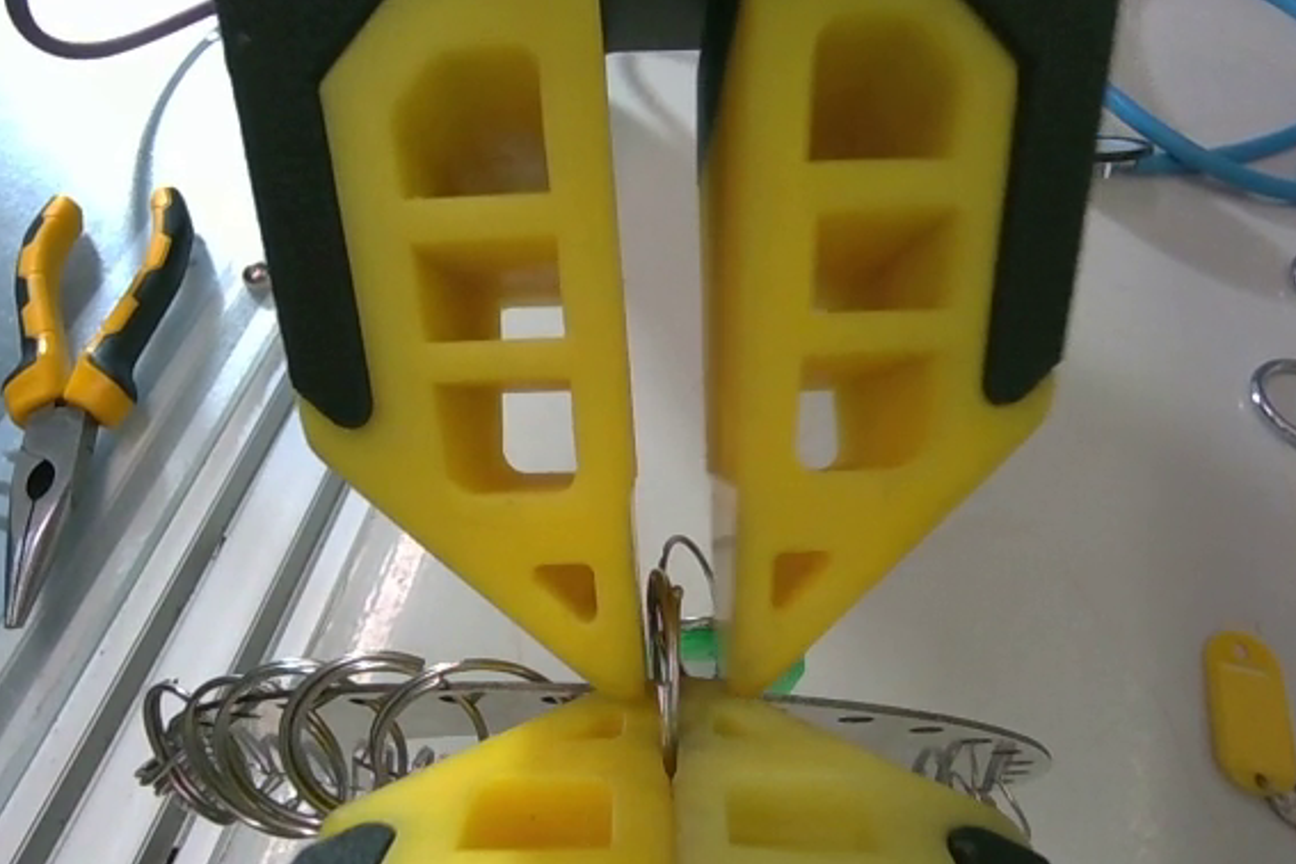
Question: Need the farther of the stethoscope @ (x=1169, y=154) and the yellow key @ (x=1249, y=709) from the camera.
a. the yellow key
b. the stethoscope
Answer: b

